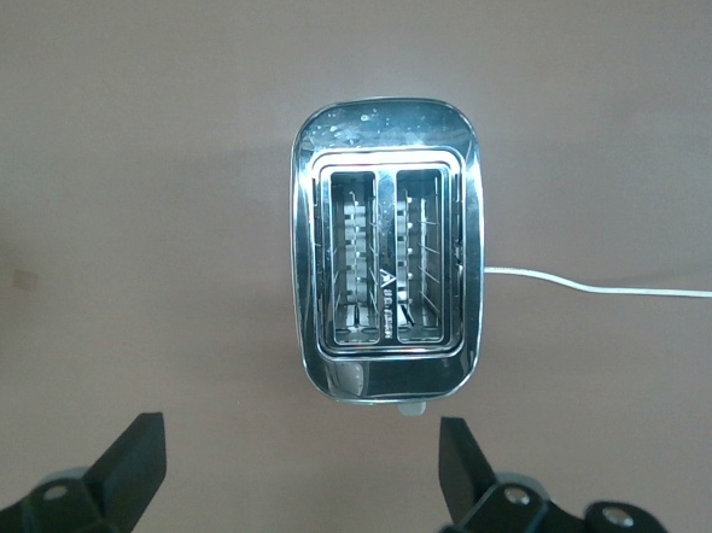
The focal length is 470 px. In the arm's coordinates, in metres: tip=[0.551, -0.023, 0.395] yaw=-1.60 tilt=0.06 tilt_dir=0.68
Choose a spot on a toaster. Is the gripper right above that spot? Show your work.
Toaster: at (384, 280)
Spot straight below the gripper: (332, 311)
Gap right in the image ~ 0.042 m
Gap up in the image ~ 0.025 m
Image right, in the arm's axes = (cos(yaw), sin(yaw)) = (cos(-1.60), sin(-1.60)) = (-0.029, -1.000)
Image up, in the arm's axes = (-sin(yaw), cos(yaw)) = (1.000, -0.029)
Move = gap right * image right + gap up * image up = 0.042 * (-0.029, -1.000) + 0.025 * (1.000, -0.029) = (0.024, -0.043) m
Goal = tip + move = (0.551, -0.023) + (0.024, -0.043) = (0.575, -0.066) m
Distance to move = sqrt(0.024**2 + (-0.043)**2) = 0.049 m
Lined up (within 0.02 m)? 0.049 >= 0.02, so no
